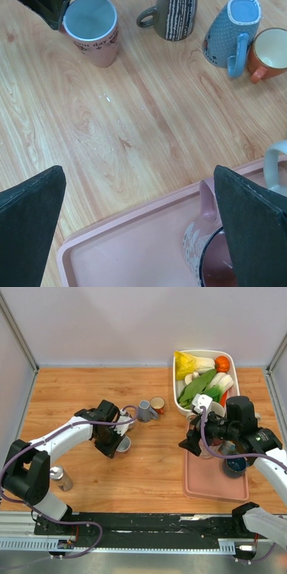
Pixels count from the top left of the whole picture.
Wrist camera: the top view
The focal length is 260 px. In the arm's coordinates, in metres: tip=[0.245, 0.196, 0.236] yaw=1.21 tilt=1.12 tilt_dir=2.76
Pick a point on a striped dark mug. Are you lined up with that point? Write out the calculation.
Striped dark mug: pixel (177, 18)
Where the gripper would land if lowered straight down: (133, 192)
Offset right in the image ≈ 0.063 m
Offset up in the image ≈ 0.241 m
Image right, in the arm's axes = (cos(yaw), sin(yaw)) = (cos(1.21), sin(1.21)) = (0.353, 0.936)
Image up, in the arm's axes = (-sin(yaw), cos(yaw)) = (-0.936, 0.353)
Move = offset right × image right + offset up × image up = 0.063 × (0.353, 0.936) + 0.241 × (-0.936, 0.353) = (-0.203, 0.144) m
New position = tip + move = (0.245, 0.196) + (-0.203, 0.144) = (0.042, 0.340) m
Length of the move = √((-0.203)² + 0.144²) = 0.249 m
Lined up (within 0.02 m)? 0.249 ≥ 0.02, so no
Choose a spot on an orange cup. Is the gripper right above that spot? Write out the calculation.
Orange cup: pixel (275, 51)
Where the gripper would land if lowered straight down: (133, 192)
Offset right in the image ≈ 0.195 m
Offset up in the image ≈ 0.184 m
Image right, in the arm's axes = (cos(yaw), sin(yaw)) = (cos(1.21), sin(1.21)) = (0.353, 0.936)
Image up, in the arm's axes = (-sin(yaw), cos(yaw)) = (-0.936, 0.353)
Move = offset right × image right + offset up × image up = 0.195 × (0.353, 0.936) + 0.184 × (-0.936, 0.353) = (-0.103, 0.247) m
New position = tip + move = (0.245, 0.196) + (-0.103, 0.247) = (0.142, 0.443) m
Length of the move = √((-0.103)² + 0.247²) = 0.268 m
Lined up (within 0.02 m)? 0.268 ≥ 0.02, so no
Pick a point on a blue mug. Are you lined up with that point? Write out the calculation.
Blue mug: pixel (238, 30)
Where the gripper would land if lowered straight down: (133, 192)
Offset right in the image ≈ 0.136 m
Offset up in the image ≈ 0.198 m
Image right, in the arm's axes = (cos(yaw), sin(yaw)) = (cos(1.21), sin(1.21)) = (0.353, 0.936)
Image up, in the arm's axes = (-sin(yaw), cos(yaw)) = (-0.936, 0.353)
Move = offset right × image right + offset up × image up = 0.136 × (0.353, 0.936) + 0.198 × (-0.936, 0.353) = (-0.137, 0.197) m
New position = tip + move = (0.245, 0.196) + (-0.137, 0.197) = (0.108, 0.393) m
Length of the move = √((-0.137)² + 0.197²) = 0.240 m
Lined up (within 0.02 m)? 0.240 ≥ 0.02, so no
